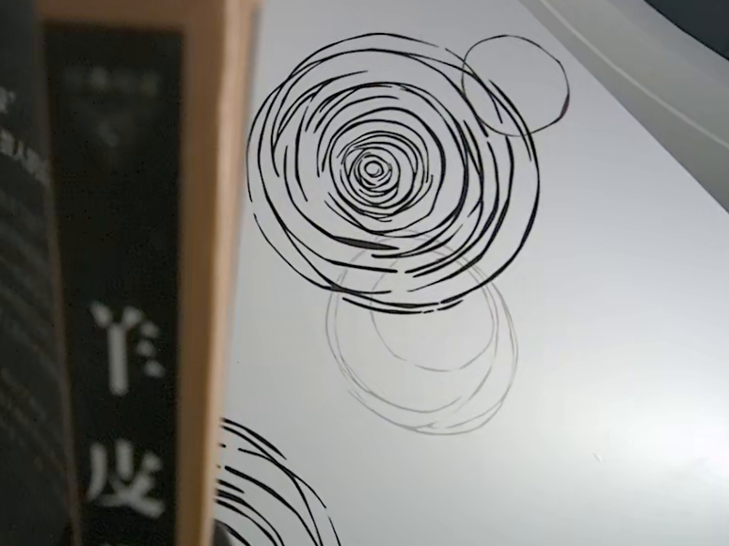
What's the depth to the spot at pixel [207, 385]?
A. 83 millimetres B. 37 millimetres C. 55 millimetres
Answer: C
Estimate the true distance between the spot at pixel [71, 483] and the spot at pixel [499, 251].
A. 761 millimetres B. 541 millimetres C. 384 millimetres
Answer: A
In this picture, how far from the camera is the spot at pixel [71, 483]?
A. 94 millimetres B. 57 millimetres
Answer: B
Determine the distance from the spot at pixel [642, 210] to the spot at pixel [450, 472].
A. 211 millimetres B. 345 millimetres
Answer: B
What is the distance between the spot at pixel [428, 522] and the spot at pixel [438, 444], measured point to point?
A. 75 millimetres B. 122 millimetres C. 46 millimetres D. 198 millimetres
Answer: A
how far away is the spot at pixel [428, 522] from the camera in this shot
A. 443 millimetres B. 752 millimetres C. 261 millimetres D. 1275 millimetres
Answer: B
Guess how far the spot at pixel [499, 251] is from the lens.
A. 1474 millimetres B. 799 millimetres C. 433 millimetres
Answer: B
